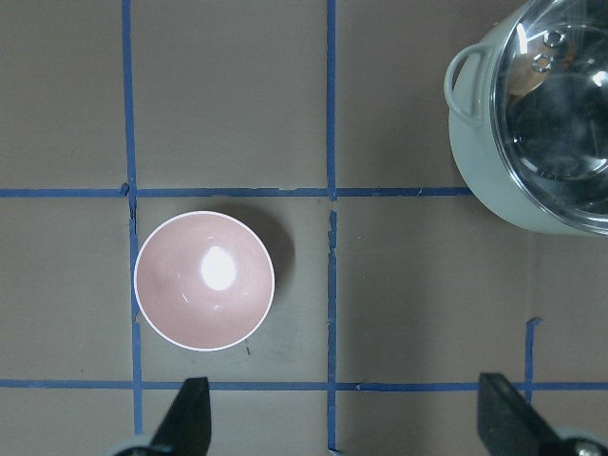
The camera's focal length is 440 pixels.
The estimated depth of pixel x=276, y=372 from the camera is 54.2 cm.
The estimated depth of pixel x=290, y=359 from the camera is 54.0 cm.
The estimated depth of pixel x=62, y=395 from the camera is 55.0 cm.
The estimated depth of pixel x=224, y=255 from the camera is 52.5 cm.
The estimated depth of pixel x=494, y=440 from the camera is 13.4 cm.
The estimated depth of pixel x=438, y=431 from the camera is 54.3 cm.
